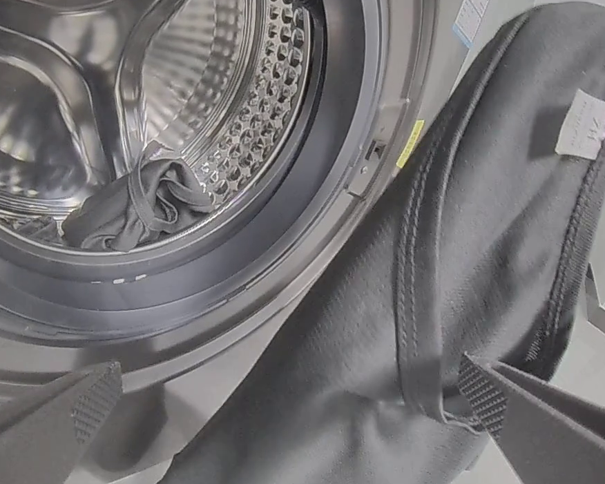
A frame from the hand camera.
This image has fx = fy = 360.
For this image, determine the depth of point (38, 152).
Somewhere near 39.3 centimeters.
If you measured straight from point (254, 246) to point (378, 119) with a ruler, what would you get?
Around 16.7 centimeters, point to point.
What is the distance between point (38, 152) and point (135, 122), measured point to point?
The distance is about 14.1 centimeters.
